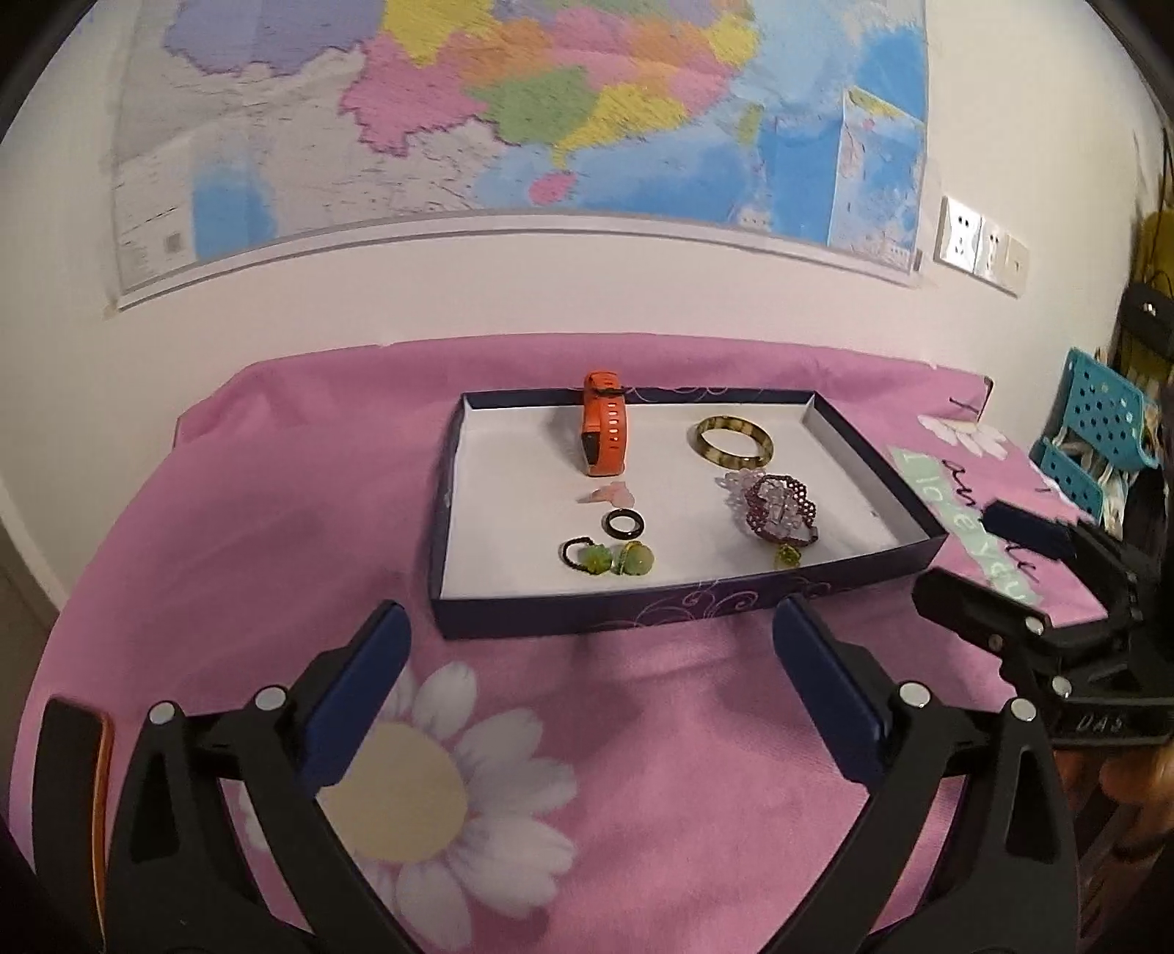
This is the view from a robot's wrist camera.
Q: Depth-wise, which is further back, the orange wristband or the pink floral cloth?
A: orange wristband
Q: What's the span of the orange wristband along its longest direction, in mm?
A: 66
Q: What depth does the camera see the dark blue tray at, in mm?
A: 200
